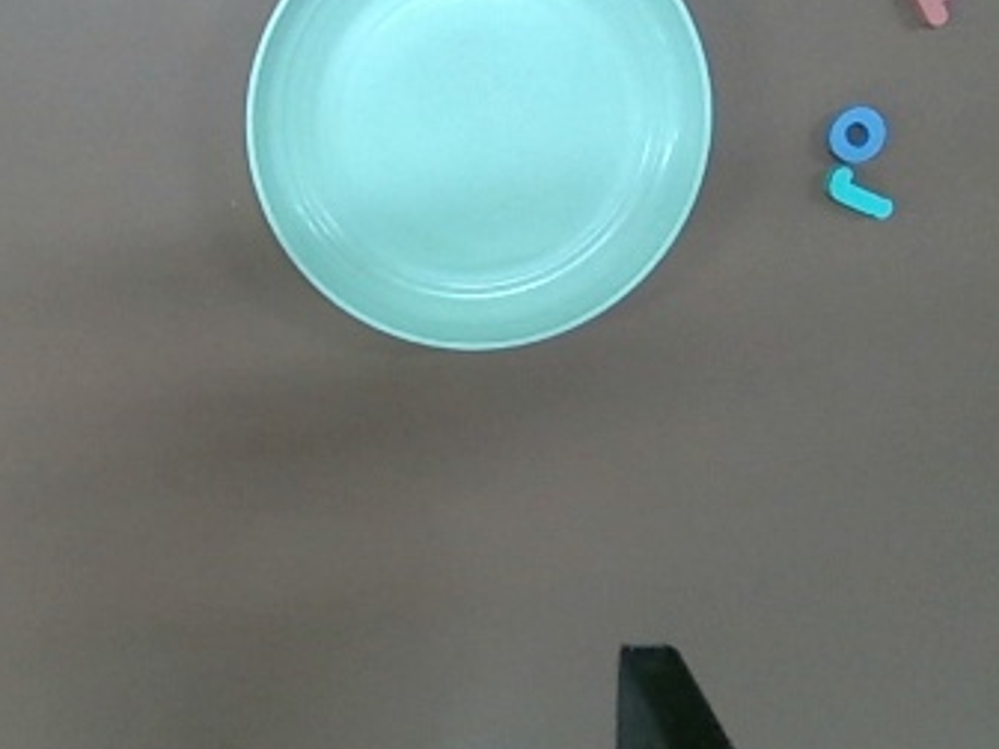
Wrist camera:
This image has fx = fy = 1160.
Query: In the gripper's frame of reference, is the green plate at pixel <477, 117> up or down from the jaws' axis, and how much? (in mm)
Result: Up: 84 millimetres
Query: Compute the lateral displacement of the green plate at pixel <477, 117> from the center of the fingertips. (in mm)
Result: Right: 64 millimetres
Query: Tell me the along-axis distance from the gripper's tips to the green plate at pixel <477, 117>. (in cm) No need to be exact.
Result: 35 centimetres
